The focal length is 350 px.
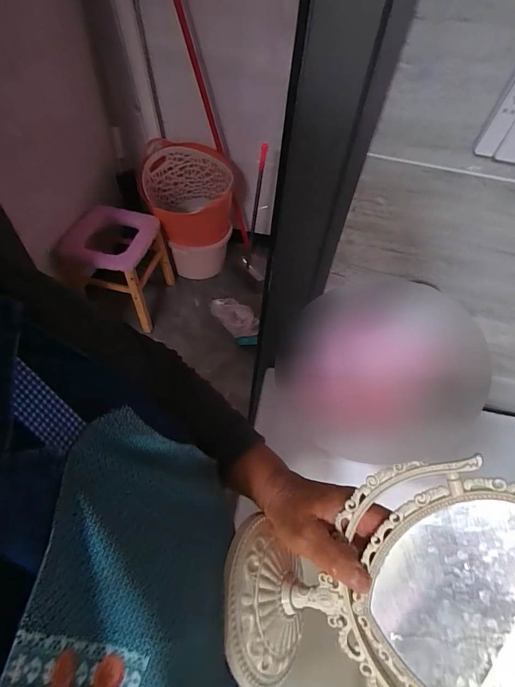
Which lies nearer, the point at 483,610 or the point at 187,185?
the point at 483,610

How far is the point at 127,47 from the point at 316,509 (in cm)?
164.9

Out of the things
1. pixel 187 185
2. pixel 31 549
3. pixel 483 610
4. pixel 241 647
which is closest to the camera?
pixel 31 549

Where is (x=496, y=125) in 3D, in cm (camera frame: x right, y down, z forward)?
(21.2, -19.3, 31.3)

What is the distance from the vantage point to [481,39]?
0.277 metres

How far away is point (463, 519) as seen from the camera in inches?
9.03

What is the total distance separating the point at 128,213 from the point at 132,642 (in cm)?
190.9

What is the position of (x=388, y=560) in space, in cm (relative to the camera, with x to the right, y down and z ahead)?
(9.3, 15.4, 25.1)

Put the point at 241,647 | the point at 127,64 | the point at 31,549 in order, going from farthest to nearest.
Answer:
the point at 127,64
the point at 241,647
the point at 31,549

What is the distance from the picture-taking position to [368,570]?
258 millimetres

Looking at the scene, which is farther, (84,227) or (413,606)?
(84,227)

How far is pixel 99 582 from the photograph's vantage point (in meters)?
0.180

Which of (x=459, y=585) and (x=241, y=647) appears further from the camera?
(x=241, y=647)

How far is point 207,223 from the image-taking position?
1.921 m

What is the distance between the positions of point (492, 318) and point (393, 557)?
1.245 ft

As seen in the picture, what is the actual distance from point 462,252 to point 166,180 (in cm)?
216.9

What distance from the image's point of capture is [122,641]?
18.0cm

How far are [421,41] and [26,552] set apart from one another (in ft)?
1.418

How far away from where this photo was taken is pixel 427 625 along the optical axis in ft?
0.783

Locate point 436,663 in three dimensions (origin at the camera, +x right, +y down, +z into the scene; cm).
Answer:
(12.0, 21.3, 23.6)

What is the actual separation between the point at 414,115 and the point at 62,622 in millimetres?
445

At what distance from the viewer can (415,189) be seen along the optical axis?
377mm

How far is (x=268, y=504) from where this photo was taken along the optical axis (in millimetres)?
320
